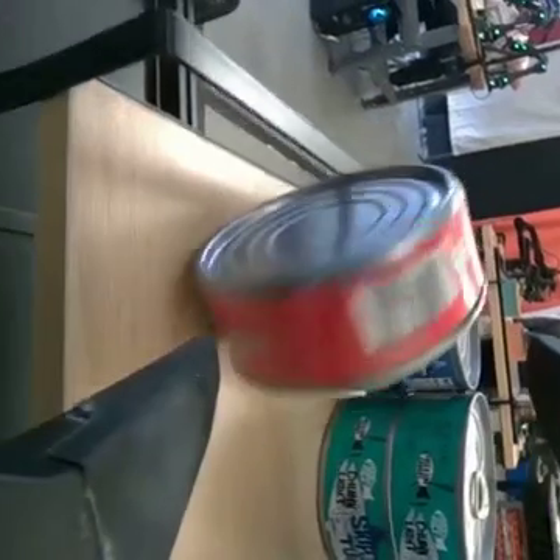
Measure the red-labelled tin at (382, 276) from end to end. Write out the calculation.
Actual size ≈ 7.9 cm
Edges: (213, 316), (476, 254)
Apparent size = sqrt((476 - 213)^2 + (316 - 254)^2) = 270 px
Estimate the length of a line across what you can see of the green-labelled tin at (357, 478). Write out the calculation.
Actual size ≈ 3.2 cm
Edges: (320, 477), (387, 480)
Apparent size = sqrt((387 - 320)^2 + (480 - 477)^2) = 67 px
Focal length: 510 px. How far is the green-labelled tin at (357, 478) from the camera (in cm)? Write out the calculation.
Depth = focal length * actual size / apparent size = 510 * 3.2 / 67 = 24.4 cm
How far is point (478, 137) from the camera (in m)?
4.13
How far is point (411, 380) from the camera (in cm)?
24.3
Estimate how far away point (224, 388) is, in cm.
17.2
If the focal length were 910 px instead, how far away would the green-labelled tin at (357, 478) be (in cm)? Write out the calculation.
Depth = focal length * actual size / apparent size = 910 * 3.2 / 67 = 43.5 cm
